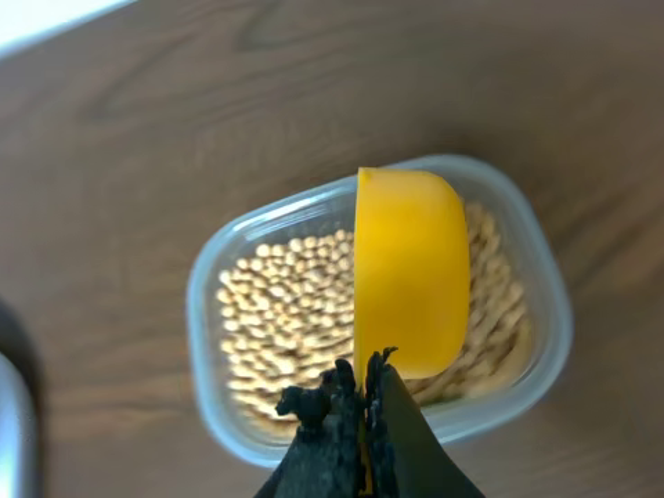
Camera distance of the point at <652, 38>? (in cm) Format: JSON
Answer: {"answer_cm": 28}
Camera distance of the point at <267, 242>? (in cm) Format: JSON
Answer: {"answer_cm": 23}
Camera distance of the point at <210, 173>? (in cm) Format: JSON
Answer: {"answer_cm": 32}
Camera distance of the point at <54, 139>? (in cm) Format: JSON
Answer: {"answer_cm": 37}
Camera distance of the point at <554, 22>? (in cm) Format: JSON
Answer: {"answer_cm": 30}
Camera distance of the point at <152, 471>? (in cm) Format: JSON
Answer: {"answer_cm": 27}
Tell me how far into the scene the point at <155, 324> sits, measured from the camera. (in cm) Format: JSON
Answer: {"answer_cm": 29}
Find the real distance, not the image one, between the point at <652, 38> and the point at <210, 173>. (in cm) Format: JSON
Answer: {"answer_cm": 30}
